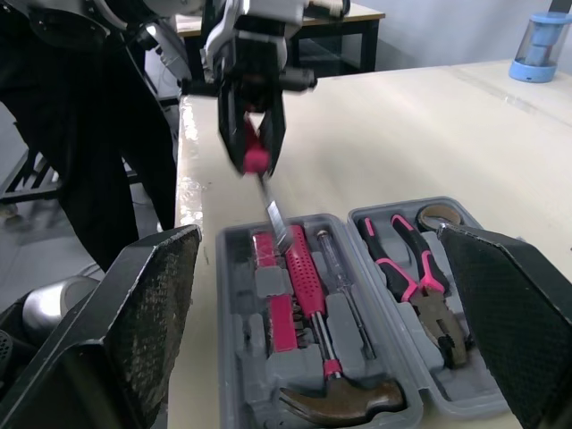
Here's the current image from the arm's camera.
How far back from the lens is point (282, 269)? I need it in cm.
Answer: Around 29.2 centimeters.
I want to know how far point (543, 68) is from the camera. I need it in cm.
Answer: Around 66.2 centimeters.
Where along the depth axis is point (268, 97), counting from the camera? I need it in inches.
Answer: Around 10.5 inches.
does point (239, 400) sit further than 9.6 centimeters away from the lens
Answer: Yes.
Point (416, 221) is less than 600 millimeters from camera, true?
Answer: Yes.
